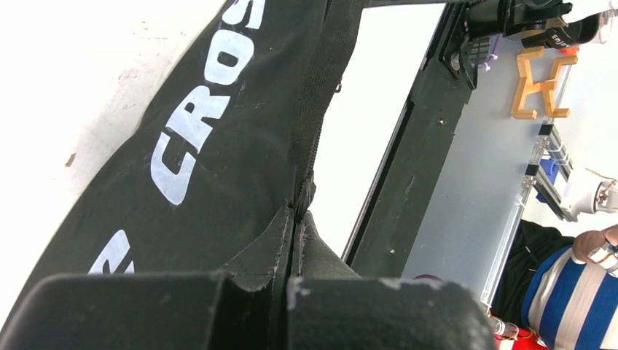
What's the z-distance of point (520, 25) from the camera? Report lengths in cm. I'd say 49.1 cm.
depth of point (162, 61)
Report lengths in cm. Depth: 28.4 cm.
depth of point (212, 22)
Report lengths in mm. 302 mm from the camera.
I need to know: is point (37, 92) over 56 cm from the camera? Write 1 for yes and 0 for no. 0
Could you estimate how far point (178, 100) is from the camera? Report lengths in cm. The camera is 28.0 cm from point (178, 100).
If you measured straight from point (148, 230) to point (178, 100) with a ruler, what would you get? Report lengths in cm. Estimated: 11.6 cm.
